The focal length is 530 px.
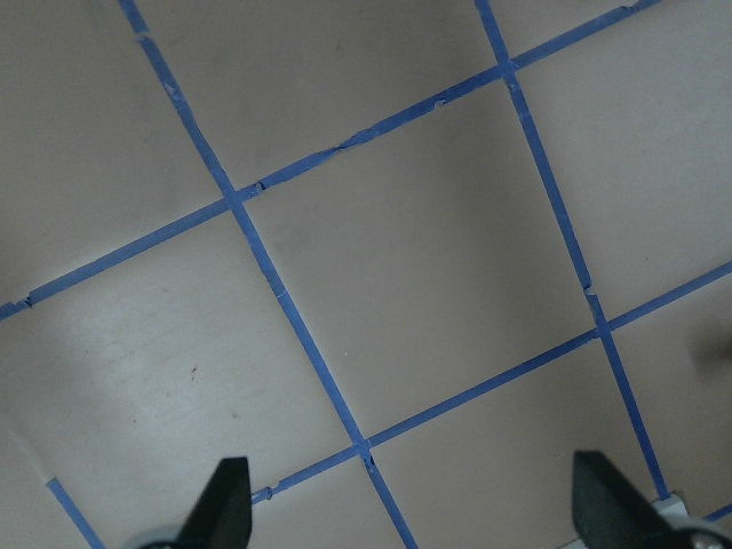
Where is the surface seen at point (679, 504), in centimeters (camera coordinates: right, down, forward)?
(30.5, 22.6, 51.8)

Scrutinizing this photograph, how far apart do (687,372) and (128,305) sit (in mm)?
494

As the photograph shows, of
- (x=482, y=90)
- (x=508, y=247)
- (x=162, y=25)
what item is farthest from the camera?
(x=508, y=247)

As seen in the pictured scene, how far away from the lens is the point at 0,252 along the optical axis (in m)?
0.405

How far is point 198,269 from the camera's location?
423 mm

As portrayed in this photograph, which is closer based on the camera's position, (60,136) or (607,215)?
(60,136)

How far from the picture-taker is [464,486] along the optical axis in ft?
1.609

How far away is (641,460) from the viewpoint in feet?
1.656

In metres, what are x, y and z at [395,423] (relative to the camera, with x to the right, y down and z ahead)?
(0.024, 0.132, 0.469)

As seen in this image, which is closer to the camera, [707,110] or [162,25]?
[162,25]

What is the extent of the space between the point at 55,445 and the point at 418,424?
306 millimetres

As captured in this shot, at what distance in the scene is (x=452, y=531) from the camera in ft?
1.639

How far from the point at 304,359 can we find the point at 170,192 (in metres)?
0.171

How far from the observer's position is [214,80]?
395mm

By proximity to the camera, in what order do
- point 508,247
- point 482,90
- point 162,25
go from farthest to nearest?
point 508,247
point 482,90
point 162,25

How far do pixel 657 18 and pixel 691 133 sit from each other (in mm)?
97

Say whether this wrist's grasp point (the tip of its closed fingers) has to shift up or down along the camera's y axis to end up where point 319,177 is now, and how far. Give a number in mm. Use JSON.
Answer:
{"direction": "up", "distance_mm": 134}

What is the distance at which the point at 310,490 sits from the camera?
0.475 m

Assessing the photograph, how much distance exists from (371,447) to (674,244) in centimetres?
31.9

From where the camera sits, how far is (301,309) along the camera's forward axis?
439 mm

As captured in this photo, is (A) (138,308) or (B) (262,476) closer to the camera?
(A) (138,308)

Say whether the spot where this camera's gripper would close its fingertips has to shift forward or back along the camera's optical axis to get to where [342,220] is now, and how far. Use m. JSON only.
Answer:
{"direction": "forward", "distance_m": 0.266}

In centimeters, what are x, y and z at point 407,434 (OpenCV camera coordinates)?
(3.5, 14.2, 47.3)

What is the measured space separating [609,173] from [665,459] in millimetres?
282

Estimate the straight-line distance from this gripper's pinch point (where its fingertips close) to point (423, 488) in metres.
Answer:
0.356

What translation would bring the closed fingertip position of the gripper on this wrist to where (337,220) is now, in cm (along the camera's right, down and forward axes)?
(-3.6, -10.1, 26.6)

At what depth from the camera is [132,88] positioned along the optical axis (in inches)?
15.36
